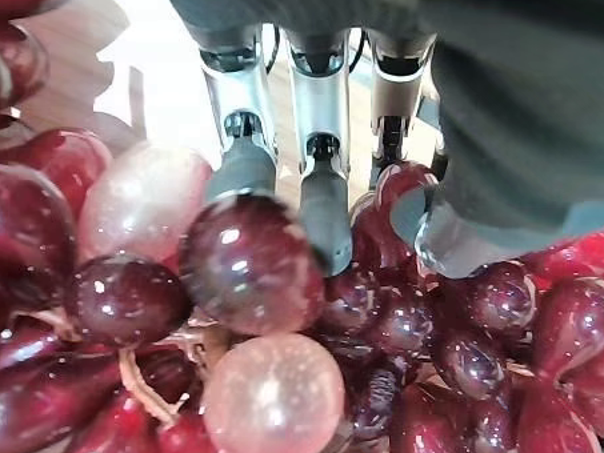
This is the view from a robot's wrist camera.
[INFO] estimated depth of pixel x=23, y=132 (centimeters): 11.8
[INFO] pixel x=483, y=12 to pixel x=207, y=291 straight line (centimeters): 5.8
[INFO] measured distance pixel x=46, y=84 to pixel x=23, y=132 (centimeters): 2.1
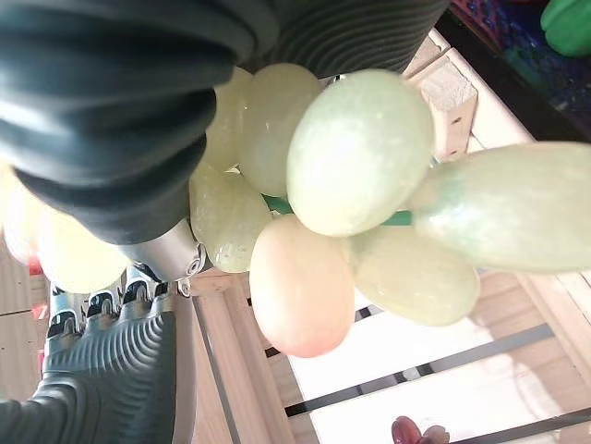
[INFO] estimated depth of pixel x=352, y=143 (centimeters): 6.0
[INFO] pixel x=69, y=341 to pixel x=92, y=53 straight line (centimeters): 12.8
[INFO] measured distance pixel x=282, y=359 to pixel x=231, y=47 (centimeters): 47.1
